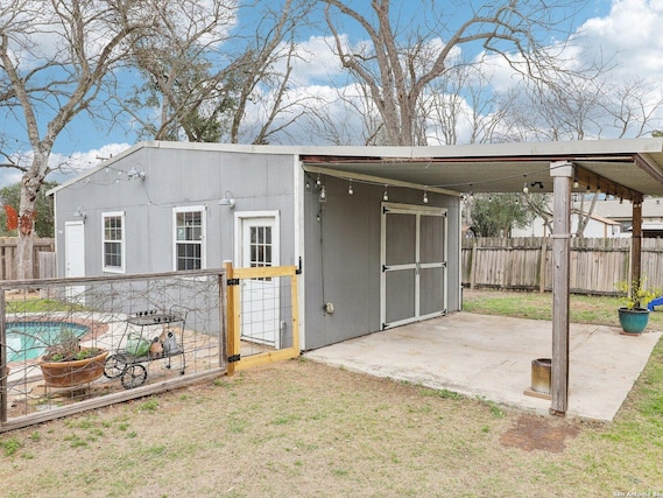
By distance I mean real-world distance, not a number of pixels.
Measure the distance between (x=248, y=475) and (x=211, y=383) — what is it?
2.01m

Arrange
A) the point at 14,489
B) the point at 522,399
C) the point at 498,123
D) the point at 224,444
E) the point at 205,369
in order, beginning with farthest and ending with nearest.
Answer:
the point at 498,123 > the point at 205,369 > the point at 522,399 > the point at 224,444 > the point at 14,489

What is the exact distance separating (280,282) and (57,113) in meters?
9.80

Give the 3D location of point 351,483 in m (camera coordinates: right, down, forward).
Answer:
(0.12, 1.41, 2.91)

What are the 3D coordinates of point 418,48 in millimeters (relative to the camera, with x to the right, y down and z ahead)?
(2578, -5903, 14260)

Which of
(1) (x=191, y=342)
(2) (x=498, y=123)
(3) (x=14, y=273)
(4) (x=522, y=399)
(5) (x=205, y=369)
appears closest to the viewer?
(4) (x=522, y=399)

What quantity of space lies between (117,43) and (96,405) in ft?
36.3

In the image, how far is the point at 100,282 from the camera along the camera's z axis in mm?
4465

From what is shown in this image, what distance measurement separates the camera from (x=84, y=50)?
39.9 feet

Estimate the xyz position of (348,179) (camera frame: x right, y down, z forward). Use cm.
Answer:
(24, -94, 652)

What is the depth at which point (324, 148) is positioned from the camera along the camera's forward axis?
5.55m

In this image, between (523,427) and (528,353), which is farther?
(528,353)

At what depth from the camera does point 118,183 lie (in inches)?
350

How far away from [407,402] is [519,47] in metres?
11.1

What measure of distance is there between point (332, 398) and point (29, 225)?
1050 centimetres

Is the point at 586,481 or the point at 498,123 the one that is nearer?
the point at 586,481

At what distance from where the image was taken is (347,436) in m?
3.59

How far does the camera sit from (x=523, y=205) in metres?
19.7

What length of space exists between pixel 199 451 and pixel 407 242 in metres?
5.18

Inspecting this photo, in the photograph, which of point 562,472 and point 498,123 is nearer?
point 562,472

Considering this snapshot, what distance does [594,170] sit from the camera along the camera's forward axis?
4.81m

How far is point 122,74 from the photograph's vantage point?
1376 cm

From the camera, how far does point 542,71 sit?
460 inches
